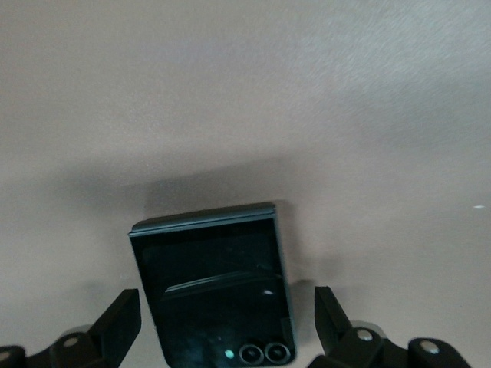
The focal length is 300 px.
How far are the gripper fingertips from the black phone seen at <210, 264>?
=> 1.5 inches
